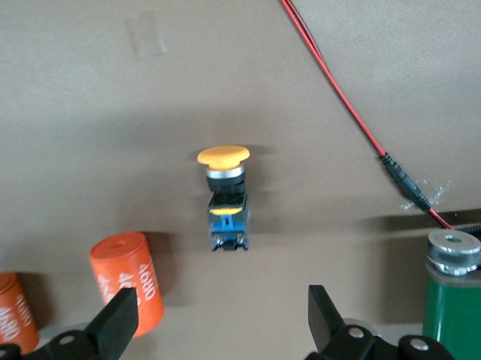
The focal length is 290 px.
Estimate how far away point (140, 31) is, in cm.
21.2
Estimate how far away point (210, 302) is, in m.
0.29
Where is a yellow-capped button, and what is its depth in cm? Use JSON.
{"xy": [225, 196], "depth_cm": 22.1}
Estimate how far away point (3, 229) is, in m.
0.28
